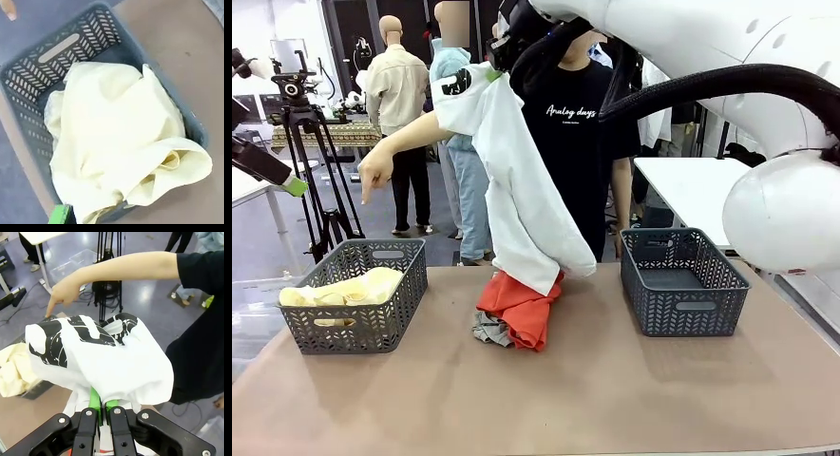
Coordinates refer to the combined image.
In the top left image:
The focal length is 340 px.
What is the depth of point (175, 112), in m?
0.474
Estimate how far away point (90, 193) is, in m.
0.415
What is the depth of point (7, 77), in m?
0.545
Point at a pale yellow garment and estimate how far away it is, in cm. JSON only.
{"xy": [121, 145], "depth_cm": 46.7}
